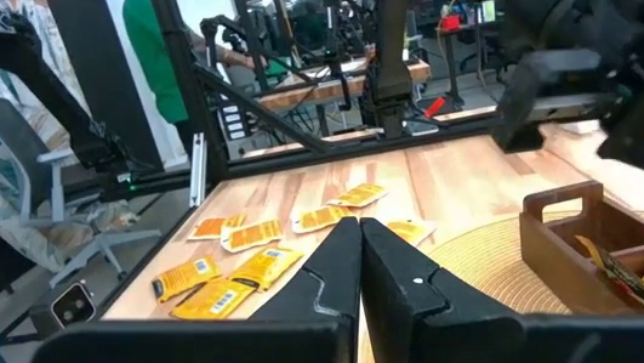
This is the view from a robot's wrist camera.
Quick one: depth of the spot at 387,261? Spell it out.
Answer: eight centimetres
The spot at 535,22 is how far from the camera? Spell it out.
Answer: twenty-five centimetres
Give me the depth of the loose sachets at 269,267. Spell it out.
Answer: forty-five centimetres
